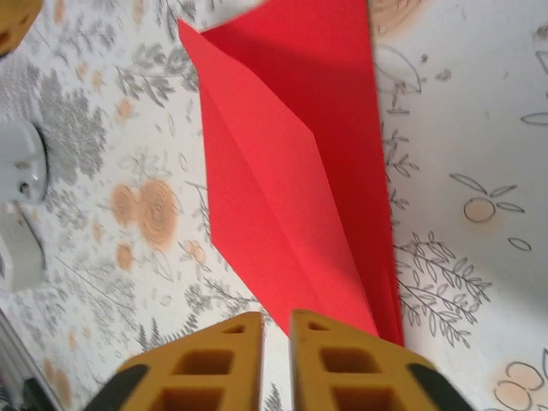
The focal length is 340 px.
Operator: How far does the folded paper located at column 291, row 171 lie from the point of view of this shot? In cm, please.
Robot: 13.2 centimetres.
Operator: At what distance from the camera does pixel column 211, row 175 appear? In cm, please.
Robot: 17.9 centimetres.
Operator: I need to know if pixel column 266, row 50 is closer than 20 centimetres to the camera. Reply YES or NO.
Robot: YES.
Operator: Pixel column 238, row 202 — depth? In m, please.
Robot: 0.166 metres.
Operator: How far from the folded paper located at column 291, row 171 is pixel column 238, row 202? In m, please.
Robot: 0.044 metres.
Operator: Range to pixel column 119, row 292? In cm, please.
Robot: 25.7 centimetres.
